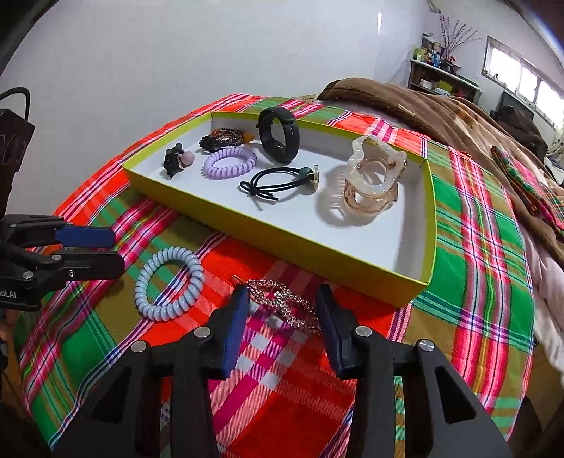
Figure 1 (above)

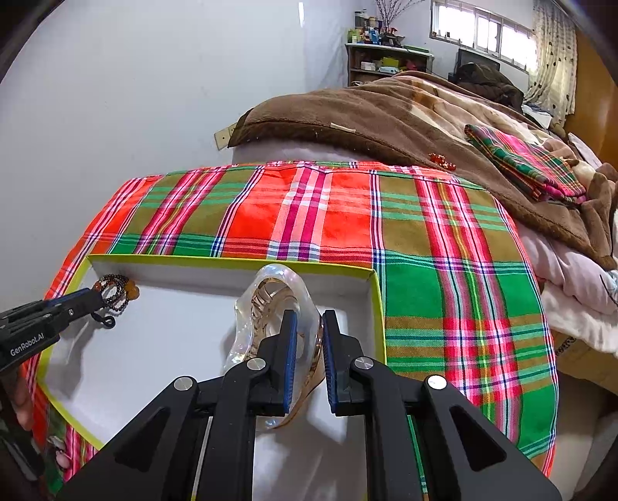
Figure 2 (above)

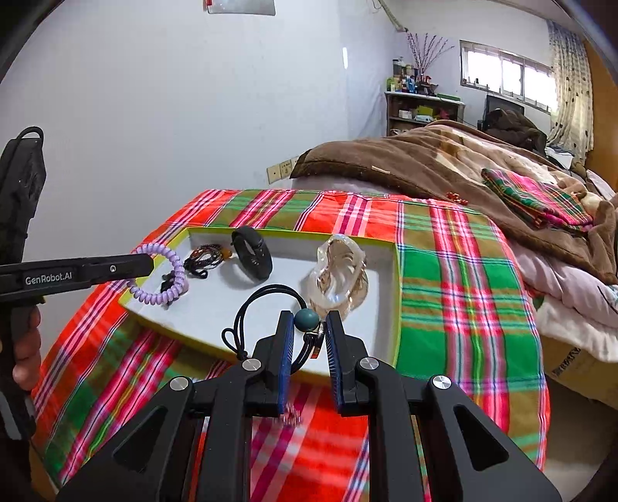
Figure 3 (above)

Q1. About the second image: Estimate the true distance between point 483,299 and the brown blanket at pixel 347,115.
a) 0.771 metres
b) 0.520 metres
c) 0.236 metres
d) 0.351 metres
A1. d

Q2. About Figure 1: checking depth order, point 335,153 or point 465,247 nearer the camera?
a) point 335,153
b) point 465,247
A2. b

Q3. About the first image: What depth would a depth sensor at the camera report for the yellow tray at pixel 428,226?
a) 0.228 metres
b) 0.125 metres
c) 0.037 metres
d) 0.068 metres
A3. b

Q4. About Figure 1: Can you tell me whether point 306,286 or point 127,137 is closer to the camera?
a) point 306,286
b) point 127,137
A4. a

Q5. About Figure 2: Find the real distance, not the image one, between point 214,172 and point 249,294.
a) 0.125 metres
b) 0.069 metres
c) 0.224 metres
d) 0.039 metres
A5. c

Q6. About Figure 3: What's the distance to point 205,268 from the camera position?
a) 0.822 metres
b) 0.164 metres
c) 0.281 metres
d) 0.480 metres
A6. c

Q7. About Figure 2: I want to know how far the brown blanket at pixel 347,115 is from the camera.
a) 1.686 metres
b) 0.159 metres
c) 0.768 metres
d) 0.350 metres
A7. d

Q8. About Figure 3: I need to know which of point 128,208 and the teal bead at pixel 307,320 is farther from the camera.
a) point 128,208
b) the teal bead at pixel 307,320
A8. a

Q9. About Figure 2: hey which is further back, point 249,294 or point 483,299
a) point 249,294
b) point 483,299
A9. b

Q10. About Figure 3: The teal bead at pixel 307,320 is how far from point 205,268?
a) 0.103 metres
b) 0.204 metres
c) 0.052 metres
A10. b

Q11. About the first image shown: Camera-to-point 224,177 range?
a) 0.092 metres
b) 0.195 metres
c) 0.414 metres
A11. b

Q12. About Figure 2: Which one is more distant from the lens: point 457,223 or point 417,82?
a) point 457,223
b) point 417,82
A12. b

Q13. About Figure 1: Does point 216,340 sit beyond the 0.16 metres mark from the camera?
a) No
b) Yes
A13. a

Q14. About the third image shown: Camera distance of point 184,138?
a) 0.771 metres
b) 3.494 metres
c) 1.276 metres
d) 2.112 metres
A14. a

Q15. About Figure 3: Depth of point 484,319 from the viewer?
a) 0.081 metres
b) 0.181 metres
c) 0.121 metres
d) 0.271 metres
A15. b

